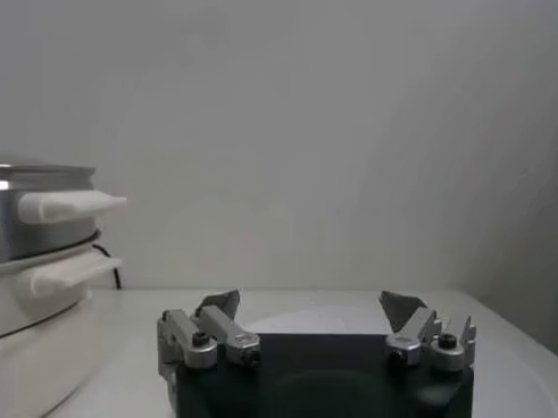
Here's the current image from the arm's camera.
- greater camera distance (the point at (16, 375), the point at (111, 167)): The point at (111, 167)
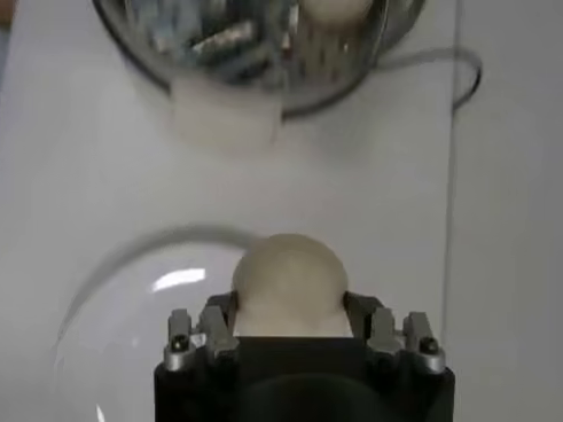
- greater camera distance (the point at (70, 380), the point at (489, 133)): The point at (489, 133)
